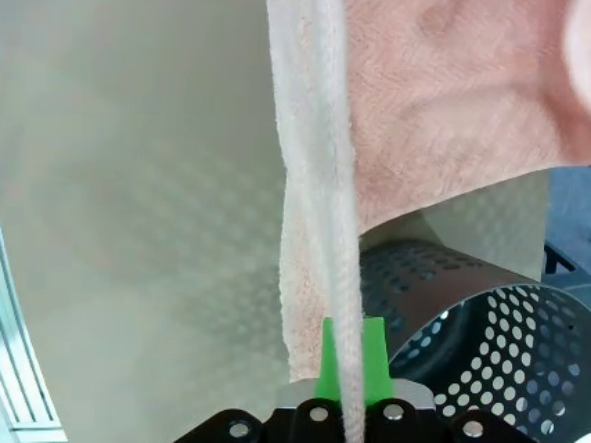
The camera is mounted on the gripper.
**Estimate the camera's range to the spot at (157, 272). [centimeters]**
approximately 47.5 centimeters

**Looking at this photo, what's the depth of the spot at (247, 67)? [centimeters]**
approximately 43.8 centimeters

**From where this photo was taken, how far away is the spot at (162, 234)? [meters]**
approximately 0.466 meters

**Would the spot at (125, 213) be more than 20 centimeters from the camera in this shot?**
yes

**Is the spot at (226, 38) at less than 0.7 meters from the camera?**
yes

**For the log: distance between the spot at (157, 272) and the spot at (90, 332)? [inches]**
approximately 4.0 inches

